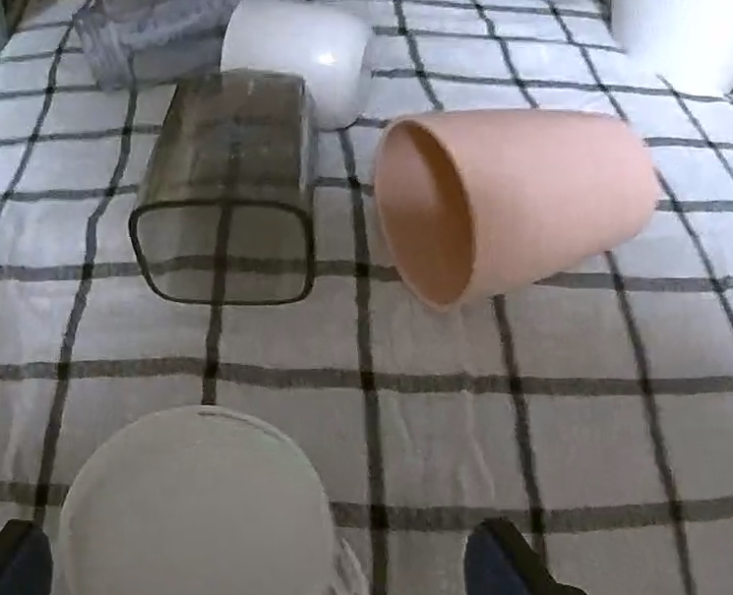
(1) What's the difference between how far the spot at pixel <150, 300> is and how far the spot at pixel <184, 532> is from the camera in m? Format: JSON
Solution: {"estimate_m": 0.14}
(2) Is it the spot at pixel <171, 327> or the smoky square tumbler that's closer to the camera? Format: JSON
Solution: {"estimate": "smoky square tumbler"}
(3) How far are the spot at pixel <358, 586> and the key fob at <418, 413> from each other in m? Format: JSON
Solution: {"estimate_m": null}
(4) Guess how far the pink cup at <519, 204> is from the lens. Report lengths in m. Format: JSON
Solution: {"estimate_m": 0.20}
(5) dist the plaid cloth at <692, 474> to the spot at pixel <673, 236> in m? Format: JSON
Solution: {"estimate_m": 0.13}
